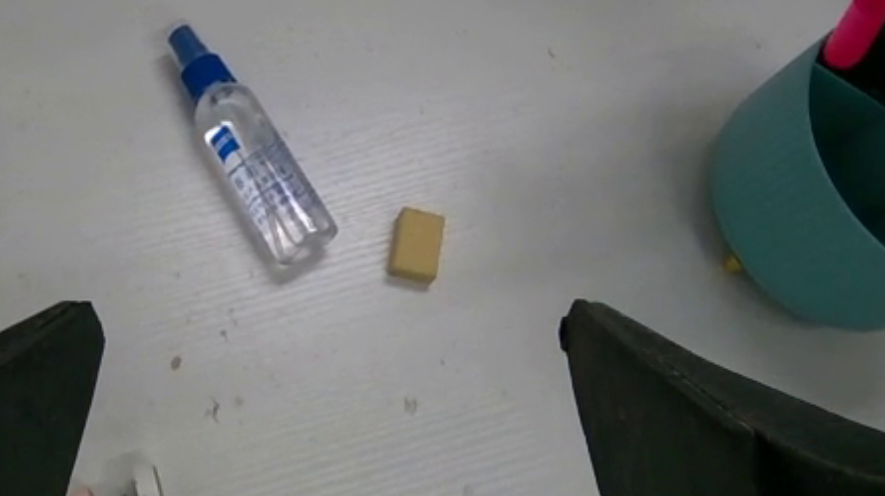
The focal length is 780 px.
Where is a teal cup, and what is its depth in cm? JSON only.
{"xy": [864, 172], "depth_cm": 37.0}
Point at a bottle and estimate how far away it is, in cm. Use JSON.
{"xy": [274, 196], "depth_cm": 35.4}
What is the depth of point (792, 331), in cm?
41.9
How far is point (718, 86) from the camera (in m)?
0.468
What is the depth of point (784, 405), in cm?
9.2
